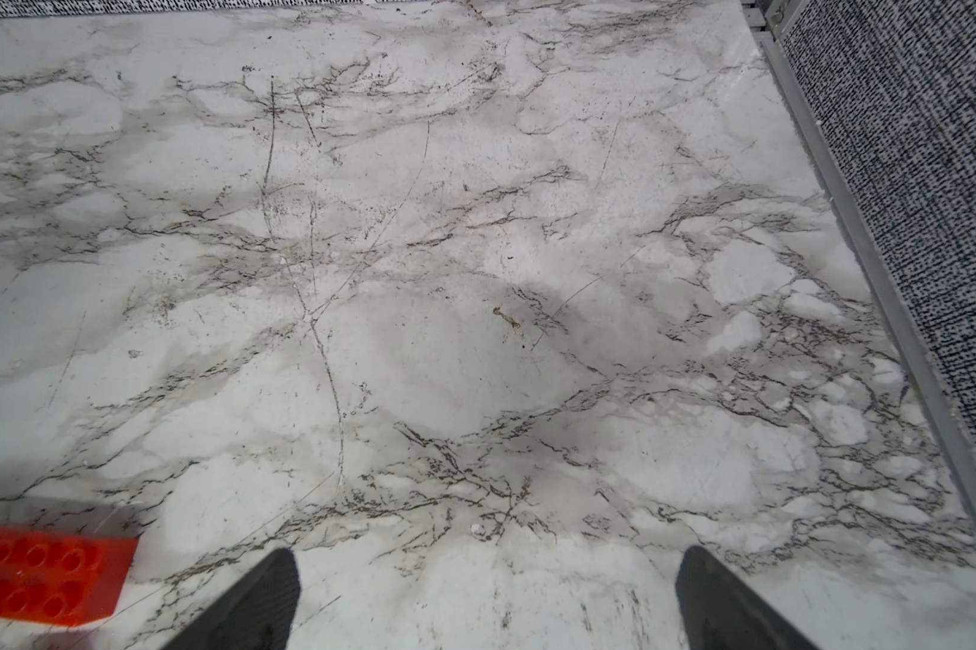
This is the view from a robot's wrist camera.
From the jaws, how far left or right is the long red lego brick near (24, 574)?
A. 20.8 centimetres right
B. 20.8 centimetres left
=> B.
Would the hand remain short of the long red lego brick near (24, 574) following a 2.3 centimetres forward move along its axis?
A. Yes
B. No
=> A.
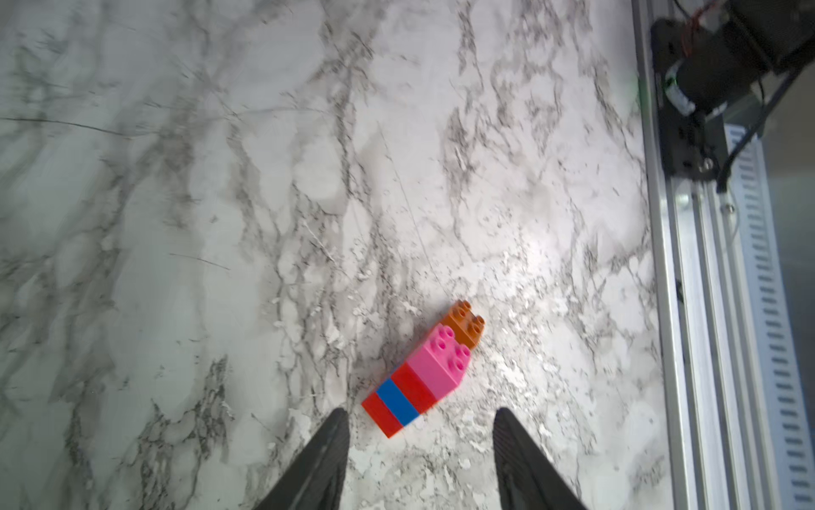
From the jaws, how far left or right is the pink brick near (439, 360)?
=> 1.5 centimetres right
Would the hand remain short of the pink brick near (439, 360) following a 5 centimetres forward move along its axis?
A. Yes
B. No
=> A.
